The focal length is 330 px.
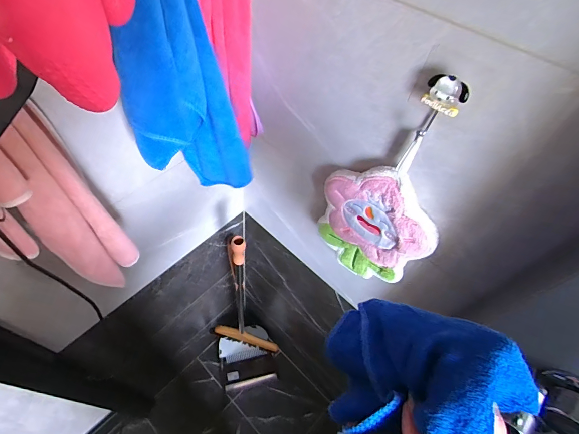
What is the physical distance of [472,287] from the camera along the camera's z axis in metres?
0.498

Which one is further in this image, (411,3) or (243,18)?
(243,18)

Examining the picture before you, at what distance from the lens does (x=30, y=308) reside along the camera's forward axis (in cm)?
56.9

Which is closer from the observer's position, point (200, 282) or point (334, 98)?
point (334, 98)

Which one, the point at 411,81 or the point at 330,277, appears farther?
the point at 330,277

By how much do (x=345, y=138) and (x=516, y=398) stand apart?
372 millimetres

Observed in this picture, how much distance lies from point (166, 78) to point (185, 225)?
0.440 m

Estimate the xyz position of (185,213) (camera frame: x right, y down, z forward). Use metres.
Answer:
(-0.225, -0.008, 0.695)

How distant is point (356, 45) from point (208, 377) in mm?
1430

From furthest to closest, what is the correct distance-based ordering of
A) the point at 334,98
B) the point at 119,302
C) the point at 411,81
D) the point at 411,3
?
the point at 119,302 → the point at 334,98 → the point at 411,81 → the point at 411,3

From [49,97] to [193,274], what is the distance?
635 mm

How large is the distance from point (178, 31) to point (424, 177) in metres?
0.339

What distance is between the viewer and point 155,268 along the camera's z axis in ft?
2.460

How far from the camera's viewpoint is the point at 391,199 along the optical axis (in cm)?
47.4

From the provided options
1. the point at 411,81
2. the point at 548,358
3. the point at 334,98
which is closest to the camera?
the point at 411,81

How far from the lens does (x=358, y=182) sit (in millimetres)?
502

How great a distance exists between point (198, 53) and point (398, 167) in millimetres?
278

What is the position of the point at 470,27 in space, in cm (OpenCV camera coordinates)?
(16.1, -17.1, 32.0)

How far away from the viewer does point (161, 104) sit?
1.157 feet

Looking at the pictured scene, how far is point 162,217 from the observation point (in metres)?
0.647

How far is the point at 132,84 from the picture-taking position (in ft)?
1.092

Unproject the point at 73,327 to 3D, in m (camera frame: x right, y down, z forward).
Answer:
(-0.465, 0.237, 0.671)

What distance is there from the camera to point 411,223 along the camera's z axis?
18.81 inches
